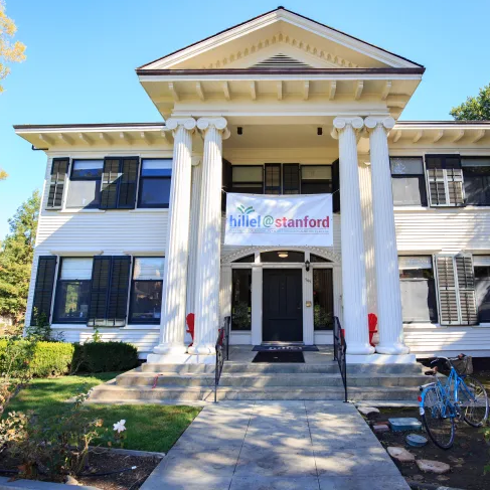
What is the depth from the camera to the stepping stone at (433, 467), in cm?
419.5
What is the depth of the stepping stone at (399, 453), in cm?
458.2
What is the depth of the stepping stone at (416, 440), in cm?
495.3
